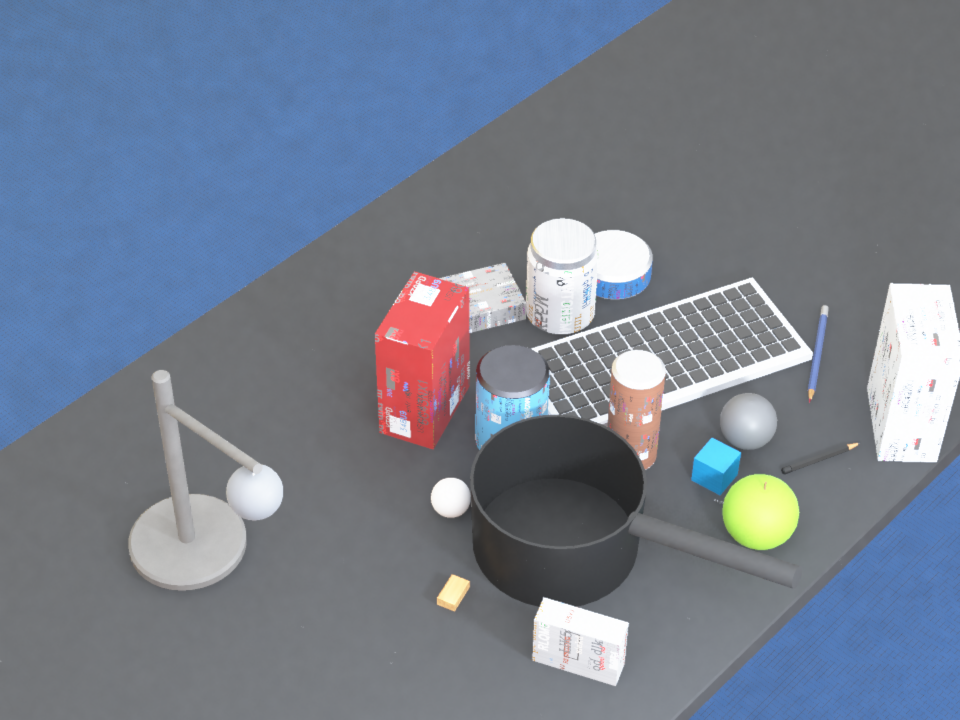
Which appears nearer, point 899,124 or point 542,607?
point 542,607

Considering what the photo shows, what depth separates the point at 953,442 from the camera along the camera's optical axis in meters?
2.02

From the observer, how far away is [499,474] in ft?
6.36

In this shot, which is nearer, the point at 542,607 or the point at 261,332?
the point at 542,607

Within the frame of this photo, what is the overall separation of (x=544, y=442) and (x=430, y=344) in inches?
6.04

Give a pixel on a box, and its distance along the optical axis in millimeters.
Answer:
[914,372], 1904 millimeters

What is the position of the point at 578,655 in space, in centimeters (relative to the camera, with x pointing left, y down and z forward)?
(-9.1, 27.4, 179.0)

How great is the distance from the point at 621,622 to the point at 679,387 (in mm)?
358

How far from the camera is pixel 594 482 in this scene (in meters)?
1.96

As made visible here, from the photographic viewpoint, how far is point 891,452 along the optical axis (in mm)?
1989

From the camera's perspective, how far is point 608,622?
1.77m

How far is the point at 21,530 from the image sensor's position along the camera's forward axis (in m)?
1.93

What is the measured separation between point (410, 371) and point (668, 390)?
292mm

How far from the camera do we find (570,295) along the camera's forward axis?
2.08 m

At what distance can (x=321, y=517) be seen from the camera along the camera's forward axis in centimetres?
194.3

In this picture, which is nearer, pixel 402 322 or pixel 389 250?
pixel 402 322

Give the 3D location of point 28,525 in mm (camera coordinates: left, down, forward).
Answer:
(452, 166, 1934)

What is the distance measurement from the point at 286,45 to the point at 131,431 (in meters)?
2.13

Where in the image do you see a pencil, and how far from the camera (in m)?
(818,458), 1.993 m
